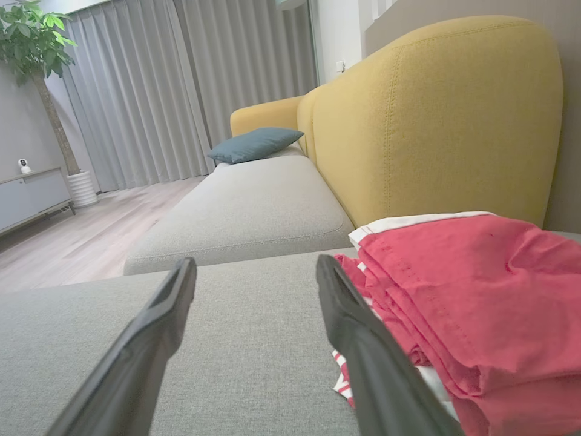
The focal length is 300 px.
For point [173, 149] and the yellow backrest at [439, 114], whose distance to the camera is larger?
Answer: The more distant is point [173, 149].
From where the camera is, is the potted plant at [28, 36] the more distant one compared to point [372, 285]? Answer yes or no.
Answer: Yes
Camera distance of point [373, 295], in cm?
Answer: About 25.6 centimeters.
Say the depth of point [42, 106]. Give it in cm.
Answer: I'd estimate 293.4 centimeters.
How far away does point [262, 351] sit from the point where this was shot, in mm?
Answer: It's 260 millimeters away.
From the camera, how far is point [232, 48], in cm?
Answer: Close to 342.4 centimeters.
